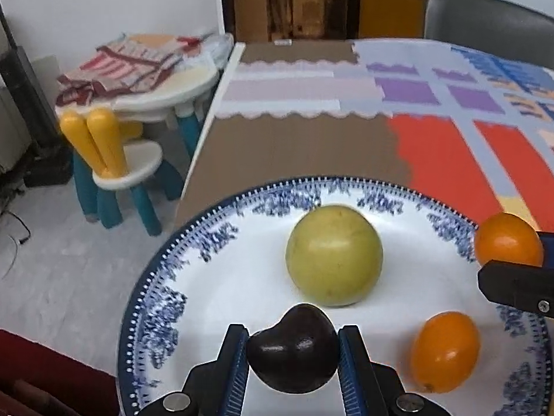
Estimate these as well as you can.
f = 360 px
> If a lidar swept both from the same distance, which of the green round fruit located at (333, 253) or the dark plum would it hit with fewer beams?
the dark plum
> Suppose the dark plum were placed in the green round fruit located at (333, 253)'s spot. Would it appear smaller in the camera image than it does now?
yes
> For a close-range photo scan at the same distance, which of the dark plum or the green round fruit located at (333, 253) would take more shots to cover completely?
the green round fruit
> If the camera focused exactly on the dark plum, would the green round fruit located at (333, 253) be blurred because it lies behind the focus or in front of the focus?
behind the focus
